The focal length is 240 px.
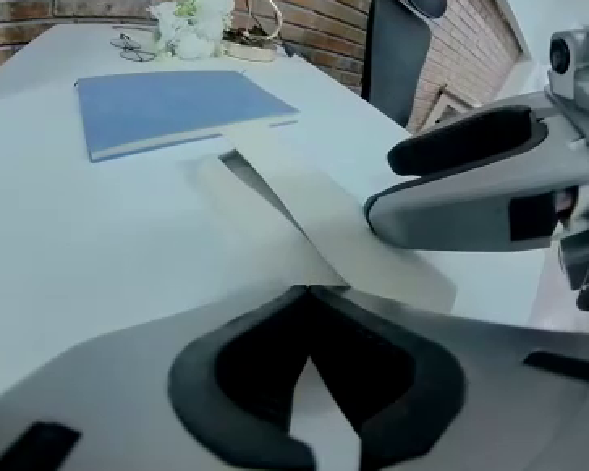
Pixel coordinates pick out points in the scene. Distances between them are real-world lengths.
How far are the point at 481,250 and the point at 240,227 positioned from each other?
123mm

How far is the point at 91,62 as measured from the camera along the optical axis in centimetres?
22.0

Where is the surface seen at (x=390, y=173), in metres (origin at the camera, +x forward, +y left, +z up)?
(0.244, -0.104, 0.063)

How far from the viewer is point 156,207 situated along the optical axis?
0.137 m

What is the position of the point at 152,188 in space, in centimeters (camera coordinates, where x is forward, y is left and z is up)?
(14.5, 9.2, 2.7)

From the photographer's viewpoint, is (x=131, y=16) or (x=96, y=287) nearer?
(x=96, y=287)

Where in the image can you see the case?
[322, 209]

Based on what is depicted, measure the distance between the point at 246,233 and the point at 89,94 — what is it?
8.25 inches

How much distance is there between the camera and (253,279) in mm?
130

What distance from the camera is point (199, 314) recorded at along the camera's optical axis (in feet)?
0.413

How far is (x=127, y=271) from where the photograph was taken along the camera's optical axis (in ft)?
0.364

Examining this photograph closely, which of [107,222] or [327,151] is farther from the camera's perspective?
[327,151]

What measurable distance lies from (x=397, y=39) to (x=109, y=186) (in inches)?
33.37

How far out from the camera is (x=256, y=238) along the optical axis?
0.148 meters

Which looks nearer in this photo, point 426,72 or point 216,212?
point 216,212

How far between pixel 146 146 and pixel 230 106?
103 millimetres

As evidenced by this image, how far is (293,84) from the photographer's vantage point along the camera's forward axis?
0.345 meters

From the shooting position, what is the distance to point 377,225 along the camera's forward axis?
0.105 m
